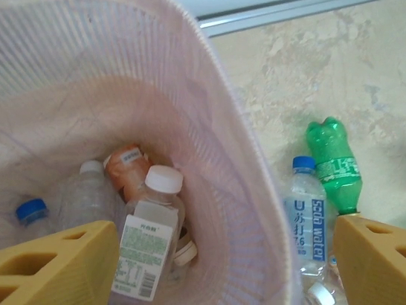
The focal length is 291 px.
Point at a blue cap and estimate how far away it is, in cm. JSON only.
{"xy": [32, 210], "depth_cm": 36.0}
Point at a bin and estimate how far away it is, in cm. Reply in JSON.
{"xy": [209, 44], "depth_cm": 16.3}
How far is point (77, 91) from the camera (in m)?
0.26
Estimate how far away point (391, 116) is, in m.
0.53
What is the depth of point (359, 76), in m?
0.55
